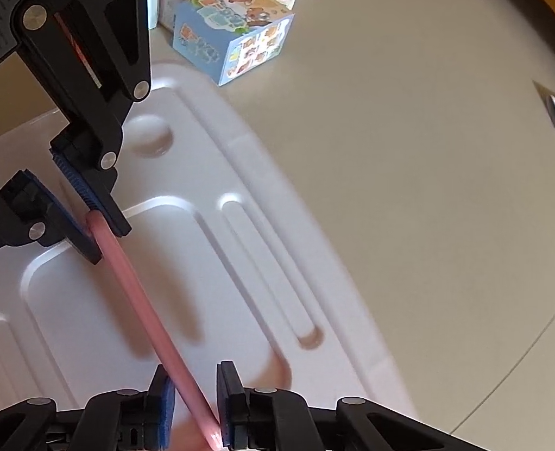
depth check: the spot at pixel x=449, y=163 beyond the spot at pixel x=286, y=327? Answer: Yes.
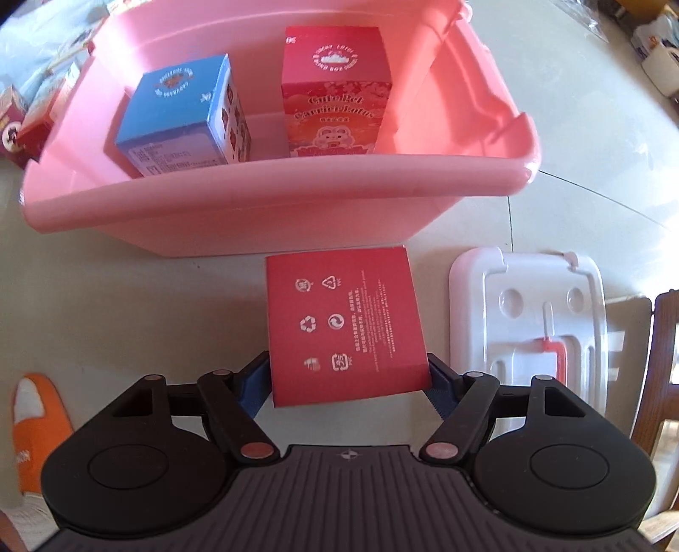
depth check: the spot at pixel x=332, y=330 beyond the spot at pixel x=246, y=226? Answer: No.
